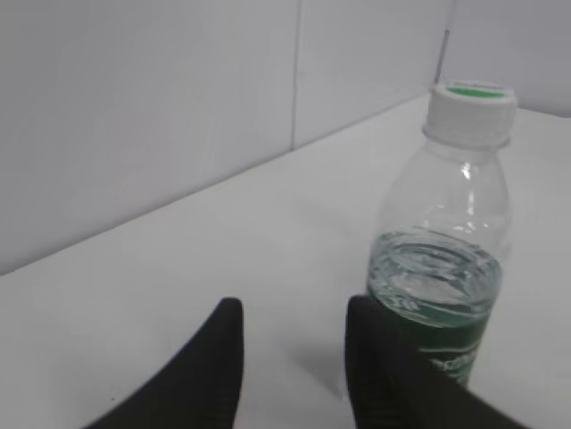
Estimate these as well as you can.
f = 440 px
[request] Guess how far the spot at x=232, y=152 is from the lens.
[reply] 47.5 cm.
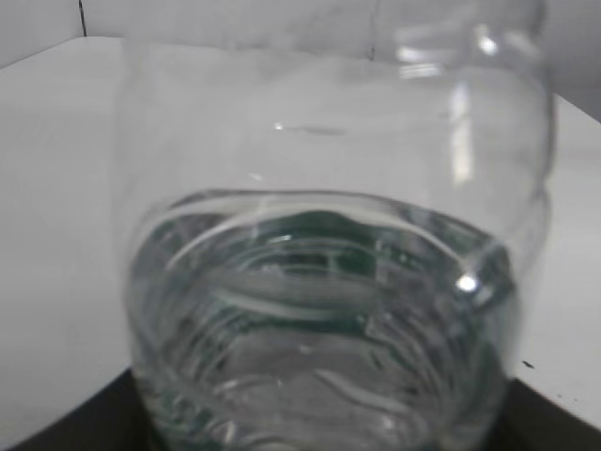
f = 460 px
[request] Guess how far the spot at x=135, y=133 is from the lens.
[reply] 33.6 cm.
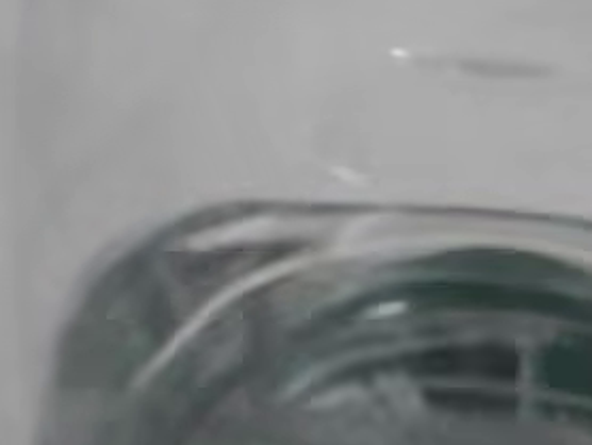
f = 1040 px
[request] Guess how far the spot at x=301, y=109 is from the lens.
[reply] 33.6 cm.
